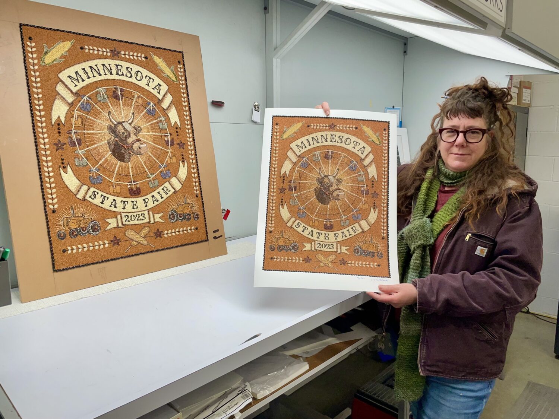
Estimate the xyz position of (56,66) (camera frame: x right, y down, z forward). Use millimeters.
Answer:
(-618, -398, 1049)

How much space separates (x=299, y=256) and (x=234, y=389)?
39 centimetres

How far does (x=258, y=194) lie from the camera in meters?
1.83

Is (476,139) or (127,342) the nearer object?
(127,342)

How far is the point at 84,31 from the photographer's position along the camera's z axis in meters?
1.10

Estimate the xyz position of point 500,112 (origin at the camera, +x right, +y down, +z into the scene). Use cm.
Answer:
(67, -29, 114)

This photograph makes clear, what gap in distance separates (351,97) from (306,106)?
377 millimetres

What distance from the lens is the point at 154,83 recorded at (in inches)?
48.4

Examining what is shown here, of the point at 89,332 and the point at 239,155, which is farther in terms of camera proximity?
the point at 239,155

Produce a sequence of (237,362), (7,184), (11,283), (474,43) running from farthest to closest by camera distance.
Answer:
(474,43)
(11,283)
(7,184)
(237,362)

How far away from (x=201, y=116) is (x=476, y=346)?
3.76 feet

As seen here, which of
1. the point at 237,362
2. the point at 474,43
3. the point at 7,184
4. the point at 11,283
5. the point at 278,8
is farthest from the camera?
the point at 278,8

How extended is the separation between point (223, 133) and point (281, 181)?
61 cm

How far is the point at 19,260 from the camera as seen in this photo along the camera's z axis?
979mm

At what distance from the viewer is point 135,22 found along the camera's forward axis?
4.16ft

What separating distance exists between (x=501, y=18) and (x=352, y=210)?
67 centimetres

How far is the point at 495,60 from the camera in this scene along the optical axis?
2.14 metres

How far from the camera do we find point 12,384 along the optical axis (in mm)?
696

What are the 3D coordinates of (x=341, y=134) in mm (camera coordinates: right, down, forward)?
(190, -229, 1151)

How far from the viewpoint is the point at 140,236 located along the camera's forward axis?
119 cm

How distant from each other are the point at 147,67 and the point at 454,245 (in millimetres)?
1089

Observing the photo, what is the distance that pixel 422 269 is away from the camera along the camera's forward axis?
3.67 ft

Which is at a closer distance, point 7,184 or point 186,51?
point 7,184
